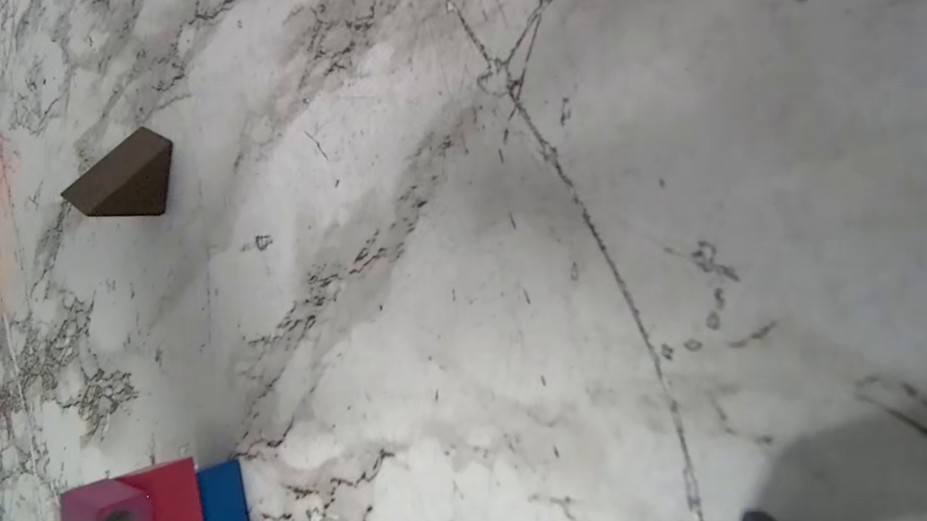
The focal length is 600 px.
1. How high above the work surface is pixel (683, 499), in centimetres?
0.0 cm.
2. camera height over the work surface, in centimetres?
10.8 cm.
